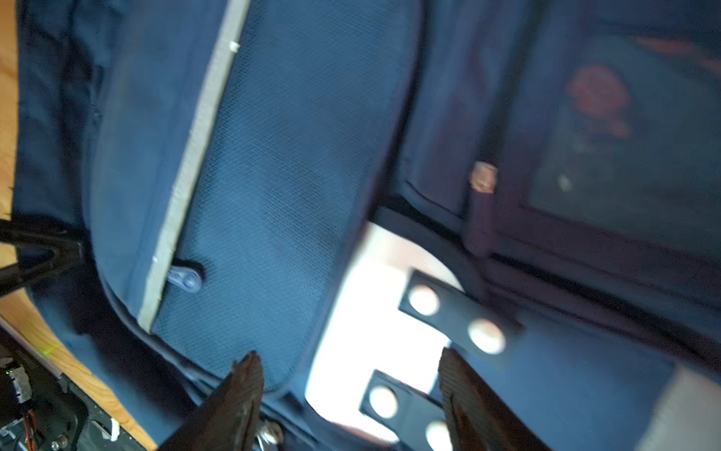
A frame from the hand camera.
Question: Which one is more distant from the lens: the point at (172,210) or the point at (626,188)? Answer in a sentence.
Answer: Comparing the point at (626,188) and the point at (172,210), the more distant object is the point at (172,210).

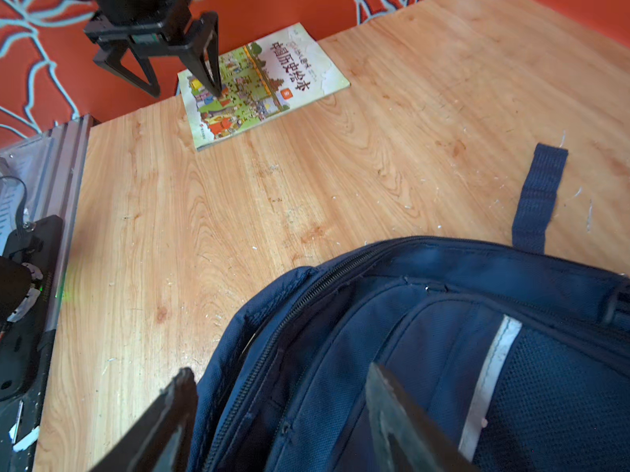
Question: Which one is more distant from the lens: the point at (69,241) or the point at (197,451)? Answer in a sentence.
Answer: Comparing the point at (197,451) and the point at (69,241), the more distant object is the point at (69,241).

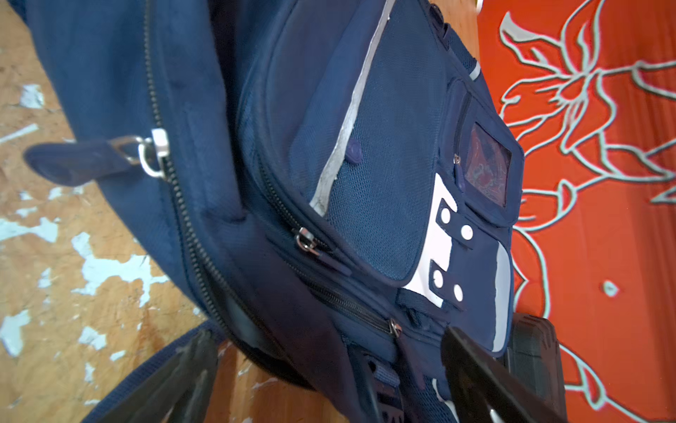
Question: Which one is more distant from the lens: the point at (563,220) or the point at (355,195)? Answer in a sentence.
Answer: Comparing the point at (355,195) and the point at (563,220), the more distant object is the point at (563,220).

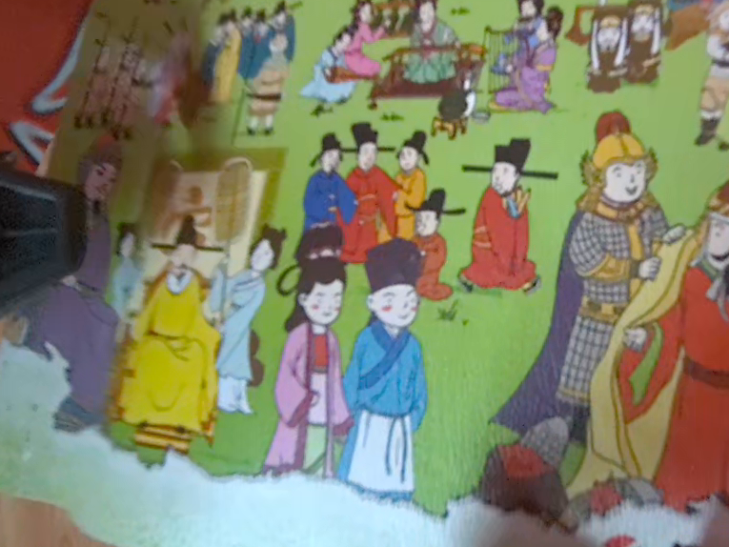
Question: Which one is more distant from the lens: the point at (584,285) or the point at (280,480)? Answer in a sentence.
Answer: Comparing the point at (280,480) and the point at (584,285), the more distant object is the point at (280,480).

